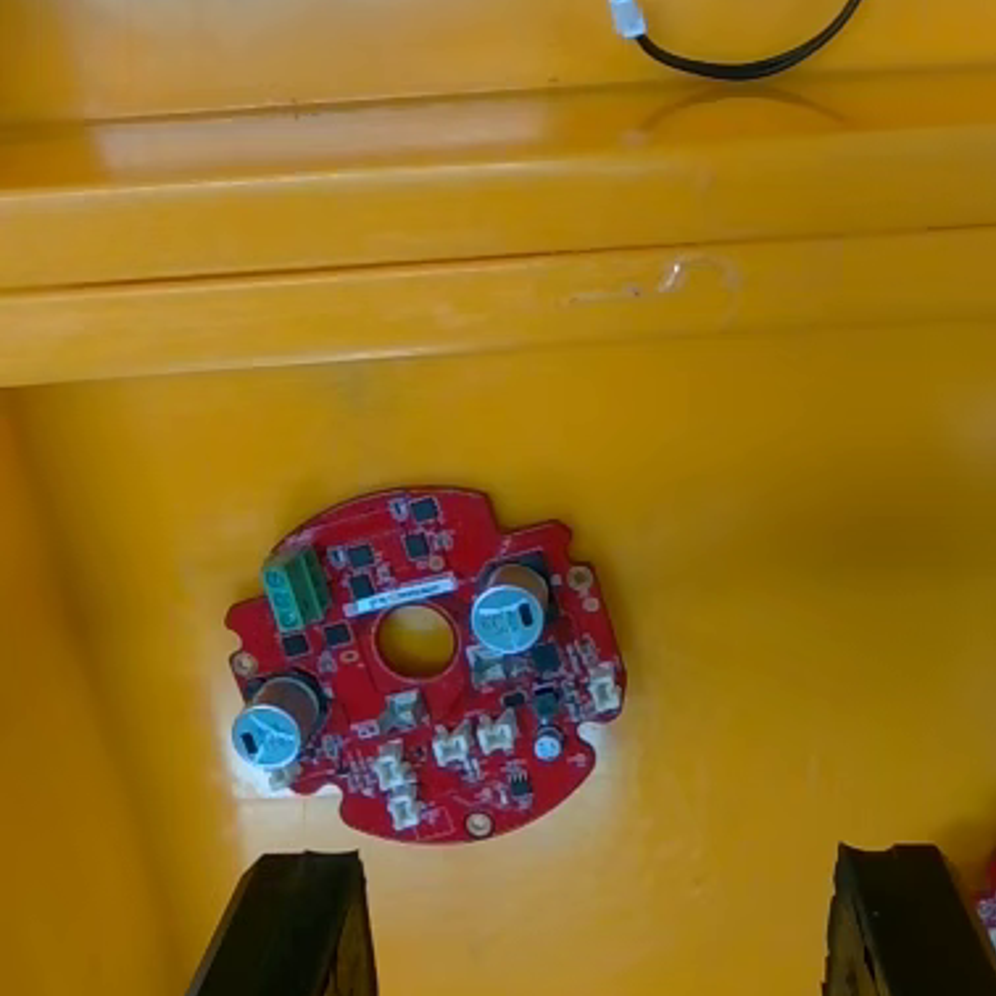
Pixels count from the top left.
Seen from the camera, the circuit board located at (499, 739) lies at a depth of 9.7 inches.
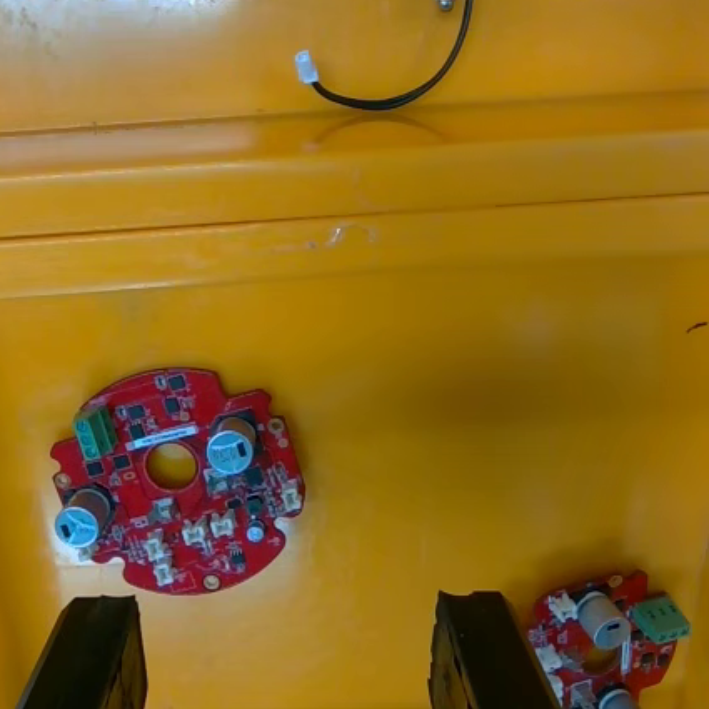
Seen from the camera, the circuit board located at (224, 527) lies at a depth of 9.7 inches.
